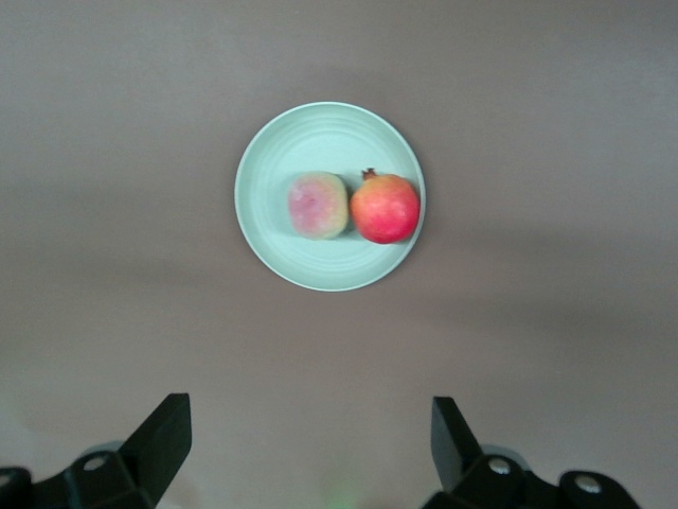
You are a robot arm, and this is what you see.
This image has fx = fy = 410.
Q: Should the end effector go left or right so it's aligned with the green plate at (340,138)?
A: right
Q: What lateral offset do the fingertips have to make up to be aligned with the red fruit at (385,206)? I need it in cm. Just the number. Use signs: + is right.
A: +5.9
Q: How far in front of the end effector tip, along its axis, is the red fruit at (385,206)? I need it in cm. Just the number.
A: 28.0
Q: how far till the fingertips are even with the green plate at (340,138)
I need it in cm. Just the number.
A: 34.2
